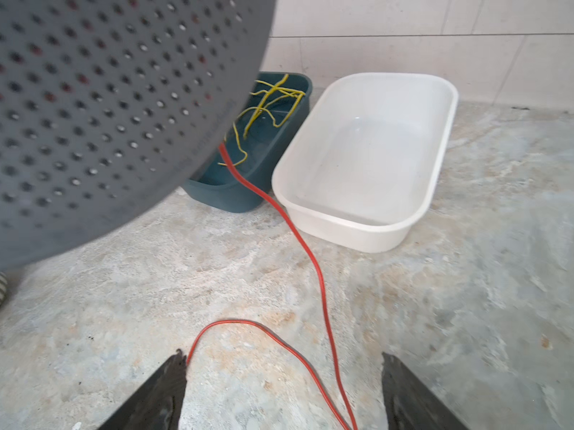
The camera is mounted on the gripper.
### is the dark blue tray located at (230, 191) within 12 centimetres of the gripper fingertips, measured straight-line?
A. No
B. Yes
A. No

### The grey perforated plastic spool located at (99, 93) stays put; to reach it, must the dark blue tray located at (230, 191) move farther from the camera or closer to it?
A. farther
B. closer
B. closer

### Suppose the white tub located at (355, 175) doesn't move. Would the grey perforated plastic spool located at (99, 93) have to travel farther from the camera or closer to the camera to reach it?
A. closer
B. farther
B. farther

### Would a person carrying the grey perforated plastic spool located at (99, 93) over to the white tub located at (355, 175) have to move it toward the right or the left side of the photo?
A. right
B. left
A. right

